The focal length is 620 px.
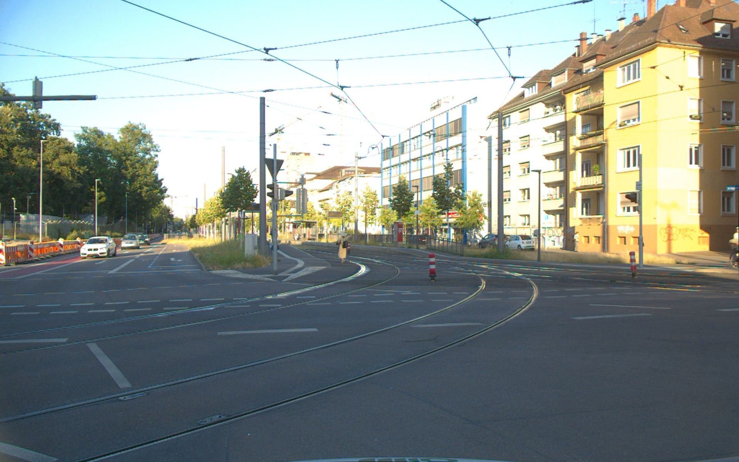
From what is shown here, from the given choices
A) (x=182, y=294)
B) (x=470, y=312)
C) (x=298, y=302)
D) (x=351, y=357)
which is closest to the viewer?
(x=351, y=357)

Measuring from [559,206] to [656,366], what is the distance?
57.6 metres

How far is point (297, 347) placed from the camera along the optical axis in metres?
8.39

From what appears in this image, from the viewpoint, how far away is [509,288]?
16.4 meters

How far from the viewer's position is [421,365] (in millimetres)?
7098

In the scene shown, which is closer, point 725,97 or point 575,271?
point 575,271

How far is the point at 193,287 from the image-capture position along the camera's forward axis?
57.7ft

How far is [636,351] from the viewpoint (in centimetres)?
783

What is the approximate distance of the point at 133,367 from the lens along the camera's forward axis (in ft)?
23.5

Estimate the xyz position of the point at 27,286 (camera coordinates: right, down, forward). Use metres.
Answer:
(-10.93, 1.78, 19.53)

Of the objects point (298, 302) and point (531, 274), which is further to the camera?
point (531, 274)

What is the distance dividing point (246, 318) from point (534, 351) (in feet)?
17.9

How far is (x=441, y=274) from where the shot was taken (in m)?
21.0

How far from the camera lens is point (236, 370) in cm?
703

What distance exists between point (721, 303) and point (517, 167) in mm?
58958

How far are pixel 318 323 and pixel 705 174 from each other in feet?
150

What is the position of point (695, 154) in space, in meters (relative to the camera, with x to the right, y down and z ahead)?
(25.31, -5.49, 49.14)

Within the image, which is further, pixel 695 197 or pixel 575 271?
pixel 695 197

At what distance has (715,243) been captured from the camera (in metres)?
47.6

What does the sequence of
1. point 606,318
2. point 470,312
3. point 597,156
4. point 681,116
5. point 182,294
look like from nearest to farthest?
1. point 606,318
2. point 470,312
3. point 182,294
4. point 681,116
5. point 597,156

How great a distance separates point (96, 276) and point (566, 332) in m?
19.9

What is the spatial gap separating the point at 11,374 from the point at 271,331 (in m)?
3.63

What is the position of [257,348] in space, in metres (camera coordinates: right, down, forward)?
(-1.57, 1.54, 8.26)
